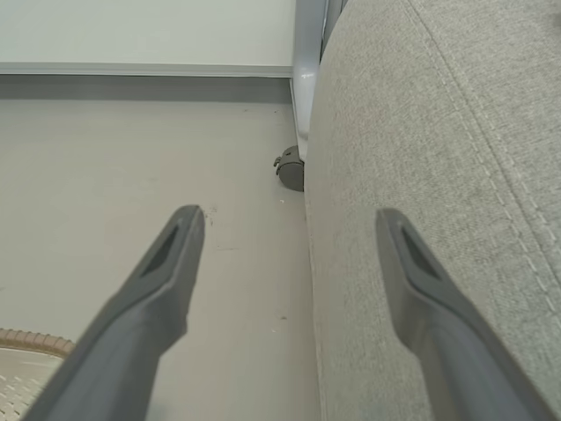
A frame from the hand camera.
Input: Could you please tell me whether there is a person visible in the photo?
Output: No, there isn't.
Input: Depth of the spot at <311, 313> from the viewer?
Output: It's 0.48 metres away.
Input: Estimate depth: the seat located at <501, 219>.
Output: Its depth is about 0.15 metres.
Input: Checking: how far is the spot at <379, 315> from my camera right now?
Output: Looks like 0.19 metres.
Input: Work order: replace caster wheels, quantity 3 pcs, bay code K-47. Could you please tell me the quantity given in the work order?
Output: The quantity given is 3 pcs.
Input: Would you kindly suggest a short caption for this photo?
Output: A gripper beside grey upholstery on a pale floor.
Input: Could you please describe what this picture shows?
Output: Two dark grey gripper fingers reach over a pale floor beside a large piece of grey fabric upholstery, with a dark caster wheel under a white frame behind it and part of a beige item with a ridged rim at the lower left.
